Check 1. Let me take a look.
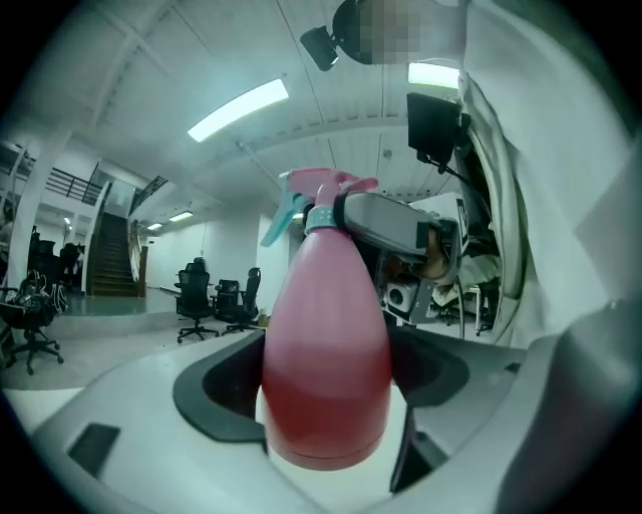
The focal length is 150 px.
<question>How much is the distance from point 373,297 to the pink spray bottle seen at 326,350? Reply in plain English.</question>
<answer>Somewhere around 4.4 centimetres.</answer>
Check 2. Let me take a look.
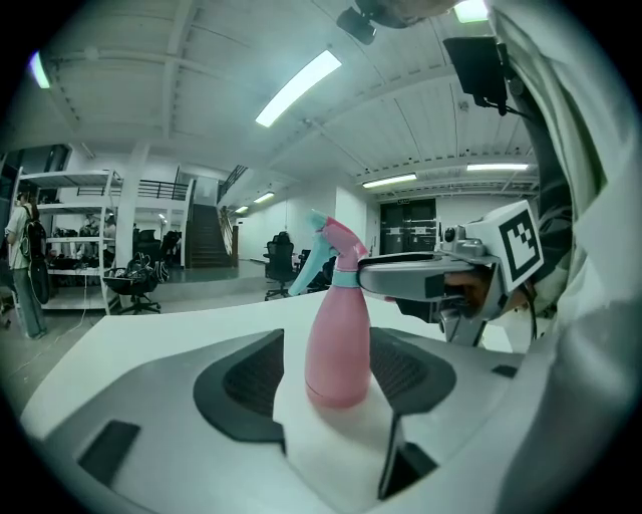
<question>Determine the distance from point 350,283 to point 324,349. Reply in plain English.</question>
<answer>Estimated: 6.3 centimetres.</answer>
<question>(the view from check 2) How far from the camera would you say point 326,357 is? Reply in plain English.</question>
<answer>Roughly 11.8 centimetres from the viewpoint.</answer>
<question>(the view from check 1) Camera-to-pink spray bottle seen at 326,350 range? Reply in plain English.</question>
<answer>Somewhere near 7.5 centimetres.</answer>
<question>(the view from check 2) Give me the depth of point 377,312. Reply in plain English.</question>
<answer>About 48.5 centimetres.</answer>
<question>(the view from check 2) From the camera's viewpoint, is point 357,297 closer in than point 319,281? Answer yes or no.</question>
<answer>yes</answer>
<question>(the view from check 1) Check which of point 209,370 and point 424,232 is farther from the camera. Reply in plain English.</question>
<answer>Point 424,232, I'd say.</answer>
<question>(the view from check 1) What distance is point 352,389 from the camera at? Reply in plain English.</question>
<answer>I'd say 6.9 centimetres.</answer>
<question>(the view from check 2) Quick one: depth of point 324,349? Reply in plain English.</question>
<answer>The camera is 11.9 centimetres from point 324,349.</answer>
